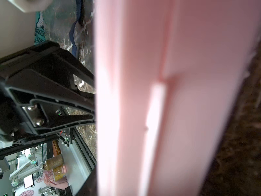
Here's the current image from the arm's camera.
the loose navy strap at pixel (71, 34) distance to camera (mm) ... 196
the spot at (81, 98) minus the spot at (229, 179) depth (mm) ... 37
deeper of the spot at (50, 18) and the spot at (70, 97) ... spot at (50, 18)
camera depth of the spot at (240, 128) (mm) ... 57
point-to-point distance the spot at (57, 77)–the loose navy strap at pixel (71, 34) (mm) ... 107
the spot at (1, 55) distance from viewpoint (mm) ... 103
